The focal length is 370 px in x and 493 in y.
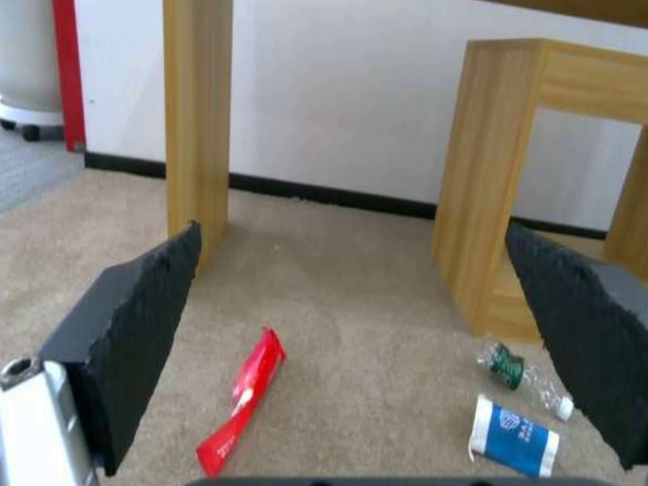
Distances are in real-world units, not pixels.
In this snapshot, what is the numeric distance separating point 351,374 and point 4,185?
117.1cm

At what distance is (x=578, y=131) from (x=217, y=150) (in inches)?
49.16

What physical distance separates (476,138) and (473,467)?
1.883 feet

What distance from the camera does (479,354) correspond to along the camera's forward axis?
2.521ft

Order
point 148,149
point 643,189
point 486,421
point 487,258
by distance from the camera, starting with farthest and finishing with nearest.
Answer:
point 148,149 → point 643,189 → point 487,258 → point 486,421

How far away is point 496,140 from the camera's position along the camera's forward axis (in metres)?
0.79

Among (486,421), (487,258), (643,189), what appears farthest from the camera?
(643,189)

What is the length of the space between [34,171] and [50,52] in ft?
1.40

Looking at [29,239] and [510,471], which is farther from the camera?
[29,239]

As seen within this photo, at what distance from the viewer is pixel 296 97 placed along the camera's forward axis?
1.27 metres

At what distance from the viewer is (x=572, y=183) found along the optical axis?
1.35m

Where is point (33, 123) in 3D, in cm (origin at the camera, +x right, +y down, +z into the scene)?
(-117.6, -36.3, 146.5)

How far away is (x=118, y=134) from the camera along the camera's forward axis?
1.30 meters

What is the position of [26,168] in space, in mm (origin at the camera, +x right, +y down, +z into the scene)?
(-1042, -197, 1267)

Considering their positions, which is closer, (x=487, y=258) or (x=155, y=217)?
(x=487, y=258)

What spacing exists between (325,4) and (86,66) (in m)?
0.83

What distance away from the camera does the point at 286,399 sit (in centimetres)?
61.1

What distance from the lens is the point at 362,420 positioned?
23.55 inches

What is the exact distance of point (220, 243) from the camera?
1.01 meters

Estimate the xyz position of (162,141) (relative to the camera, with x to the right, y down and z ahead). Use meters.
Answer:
(-0.582, -0.274, 1.306)

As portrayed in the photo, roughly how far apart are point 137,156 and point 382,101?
2.941ft

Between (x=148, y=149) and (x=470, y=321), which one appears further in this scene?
(x=148, y=149)

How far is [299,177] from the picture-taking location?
1.34 m
